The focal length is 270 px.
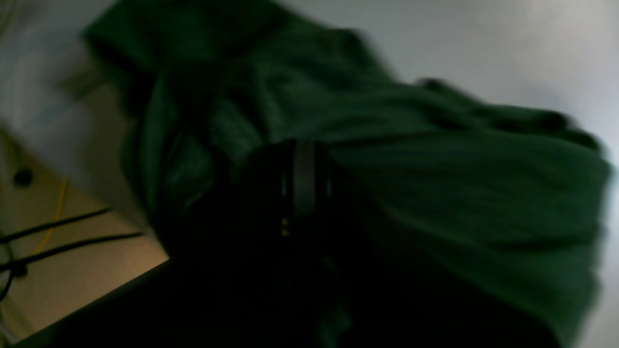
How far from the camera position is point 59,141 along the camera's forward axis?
0.626ft

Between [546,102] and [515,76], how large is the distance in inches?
0.91

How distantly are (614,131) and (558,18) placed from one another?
0.07 m

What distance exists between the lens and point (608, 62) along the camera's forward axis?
0.15m

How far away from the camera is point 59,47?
181 mm

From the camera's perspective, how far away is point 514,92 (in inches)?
5.97

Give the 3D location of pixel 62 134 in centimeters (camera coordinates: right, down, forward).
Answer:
(-17.9, -2.9, 19.0)

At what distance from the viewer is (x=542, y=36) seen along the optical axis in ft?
0.49

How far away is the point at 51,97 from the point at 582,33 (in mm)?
342

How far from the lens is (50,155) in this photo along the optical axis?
0.19 metres

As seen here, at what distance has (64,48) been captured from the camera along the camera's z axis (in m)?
0.18

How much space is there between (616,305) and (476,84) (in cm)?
15.3

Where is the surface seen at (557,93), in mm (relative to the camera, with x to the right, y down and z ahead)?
(142, -47, 150)

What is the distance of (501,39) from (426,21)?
43 millimetres

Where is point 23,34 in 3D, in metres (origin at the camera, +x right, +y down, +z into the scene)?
(-0.203, -0.099, 0.182)

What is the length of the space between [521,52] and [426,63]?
5.3 cm

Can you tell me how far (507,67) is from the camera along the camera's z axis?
15.1 cm

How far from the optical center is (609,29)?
144 mm
